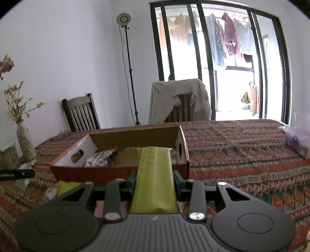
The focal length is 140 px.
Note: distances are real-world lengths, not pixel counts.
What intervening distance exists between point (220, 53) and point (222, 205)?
274.6 centimetres

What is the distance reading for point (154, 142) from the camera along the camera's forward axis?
47.8 centimetres

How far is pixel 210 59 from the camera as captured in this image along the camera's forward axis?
1.735 meters

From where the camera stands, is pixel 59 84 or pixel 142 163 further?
pixel 59 84

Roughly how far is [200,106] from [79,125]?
1.003m

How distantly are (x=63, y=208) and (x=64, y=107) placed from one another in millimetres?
1067

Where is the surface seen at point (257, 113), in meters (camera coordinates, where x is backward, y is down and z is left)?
(-3.077, -0.712, -2.707)

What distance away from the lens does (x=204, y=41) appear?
5.416 ft

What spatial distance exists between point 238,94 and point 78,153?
12.729 ft

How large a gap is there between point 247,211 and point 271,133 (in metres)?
0.617

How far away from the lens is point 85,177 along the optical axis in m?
0.277

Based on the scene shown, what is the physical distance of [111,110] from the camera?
1.726 metres

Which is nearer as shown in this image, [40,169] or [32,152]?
[40,169]

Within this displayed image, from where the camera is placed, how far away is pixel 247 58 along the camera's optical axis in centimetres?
263.2

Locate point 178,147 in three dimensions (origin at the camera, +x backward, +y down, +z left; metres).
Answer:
(-0.400, 0.020, -0.065)

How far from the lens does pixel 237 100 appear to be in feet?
10.629

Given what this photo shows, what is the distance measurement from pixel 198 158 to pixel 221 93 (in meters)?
3.391

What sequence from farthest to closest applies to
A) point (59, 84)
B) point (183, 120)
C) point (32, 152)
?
point (183, 120) → point (59, 84) → point (32, 152)

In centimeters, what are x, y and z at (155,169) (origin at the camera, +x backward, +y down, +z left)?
(-11.3, 2.4, 0.0)

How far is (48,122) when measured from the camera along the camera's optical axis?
752 mm

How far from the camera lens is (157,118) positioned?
127.6 cm

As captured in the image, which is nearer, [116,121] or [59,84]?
[59,84]

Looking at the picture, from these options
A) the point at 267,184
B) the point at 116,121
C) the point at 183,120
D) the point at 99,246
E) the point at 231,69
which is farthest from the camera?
the point at 231,69
